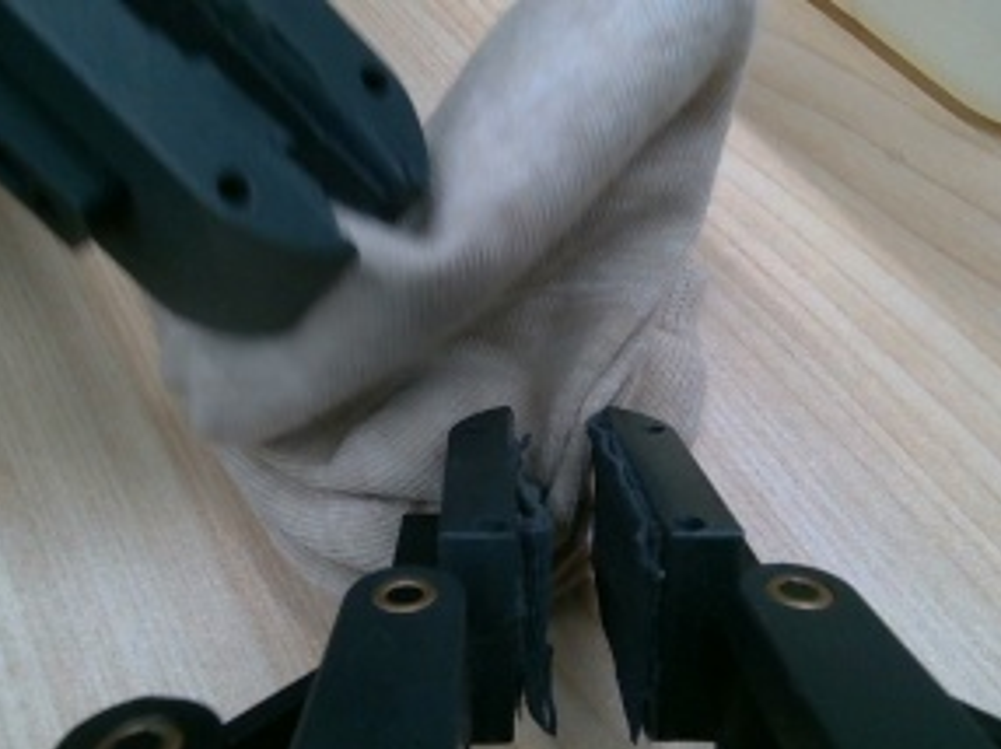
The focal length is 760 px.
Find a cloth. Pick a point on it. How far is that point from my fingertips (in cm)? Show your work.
Where the fingertips would meet: pixel (549, 464), depth ≈ 11.2 cm
Cloth: pixel (547, 351), depth ≈ 8.9 cm
Forward = object depth - fingertip depth = 8.9 - 11.2 = -2.3 cm
Right of the fingertips ≈ -0.2 cm
Down from the fingertips ≈ -1.4 cm
Total distance = sqrt(forward^2 + right^2 + down^2) = sqrt((-2.3)^2 + (-0.2)^2 + (-1.4)^2) = 2.7 cm
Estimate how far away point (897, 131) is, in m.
0.160
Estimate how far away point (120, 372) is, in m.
0.130
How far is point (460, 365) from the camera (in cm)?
8.6
